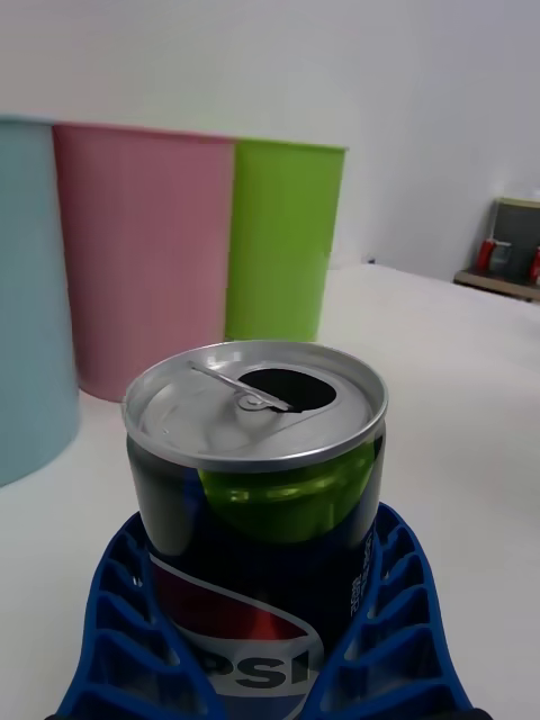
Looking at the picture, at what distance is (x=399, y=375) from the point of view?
489 millimetres

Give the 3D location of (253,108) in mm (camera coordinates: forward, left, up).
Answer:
(577, 19, 334)

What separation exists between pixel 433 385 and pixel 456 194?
2.983 ft

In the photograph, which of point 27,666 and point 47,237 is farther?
point 47,237

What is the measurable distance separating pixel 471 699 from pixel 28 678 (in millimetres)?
197

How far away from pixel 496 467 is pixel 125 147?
365mm

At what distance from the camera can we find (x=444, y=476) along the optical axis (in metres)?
0.336

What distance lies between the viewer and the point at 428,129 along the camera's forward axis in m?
0.947

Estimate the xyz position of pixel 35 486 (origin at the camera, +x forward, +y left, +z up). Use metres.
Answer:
(0.298, 0.158, -0.084)

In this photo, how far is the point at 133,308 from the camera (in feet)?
1.173

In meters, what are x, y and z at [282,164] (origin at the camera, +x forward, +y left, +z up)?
(0.416, -0.014, 0.187)

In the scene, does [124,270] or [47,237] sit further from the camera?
[124,270]

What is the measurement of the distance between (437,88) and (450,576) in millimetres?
979

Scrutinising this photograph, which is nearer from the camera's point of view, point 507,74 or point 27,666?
point 27,666

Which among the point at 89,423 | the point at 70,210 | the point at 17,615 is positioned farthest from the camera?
the point at 89,423

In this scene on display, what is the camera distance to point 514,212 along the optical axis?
1.424 m

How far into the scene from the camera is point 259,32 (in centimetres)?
53.9

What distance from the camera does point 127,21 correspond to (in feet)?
1.398

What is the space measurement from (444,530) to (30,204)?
1.060ft

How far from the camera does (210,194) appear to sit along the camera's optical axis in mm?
347

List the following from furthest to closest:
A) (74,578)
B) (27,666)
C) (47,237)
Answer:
(47,237)
(74,578)
(27,666)

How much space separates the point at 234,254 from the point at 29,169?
0.233 m

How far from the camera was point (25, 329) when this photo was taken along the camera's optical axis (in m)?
0.270
